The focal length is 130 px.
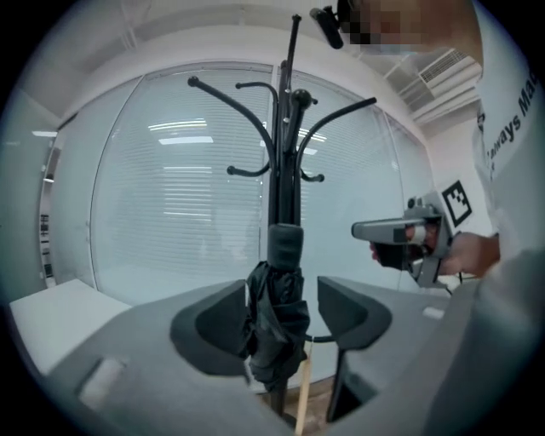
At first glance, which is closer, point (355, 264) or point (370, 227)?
point (370, 227)

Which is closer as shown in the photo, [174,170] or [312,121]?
[174,170]

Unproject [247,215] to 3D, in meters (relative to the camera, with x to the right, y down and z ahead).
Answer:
(-0.135, -0.012, 0.635)

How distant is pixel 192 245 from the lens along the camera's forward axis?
1.907ft

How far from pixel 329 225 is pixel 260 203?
43.6 centimetres

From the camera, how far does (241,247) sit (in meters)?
0.624

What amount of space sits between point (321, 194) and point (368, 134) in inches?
34.29

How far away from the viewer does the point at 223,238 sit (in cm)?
61.0

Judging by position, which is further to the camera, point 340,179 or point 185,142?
point 340,179

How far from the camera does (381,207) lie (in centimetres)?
86.9

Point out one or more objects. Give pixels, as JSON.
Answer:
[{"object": "folded black umbrella", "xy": [278, 314]}]

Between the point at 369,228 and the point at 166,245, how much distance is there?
827mm

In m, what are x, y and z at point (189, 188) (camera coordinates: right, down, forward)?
(-0.437, -0.149, 0.586)

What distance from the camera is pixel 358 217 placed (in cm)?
79.7

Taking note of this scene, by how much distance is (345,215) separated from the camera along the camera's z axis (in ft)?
2.527

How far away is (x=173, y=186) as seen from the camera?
57.2 centimetres

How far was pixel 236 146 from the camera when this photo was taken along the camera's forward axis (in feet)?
2.071

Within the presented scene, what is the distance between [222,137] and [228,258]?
2.147 feet
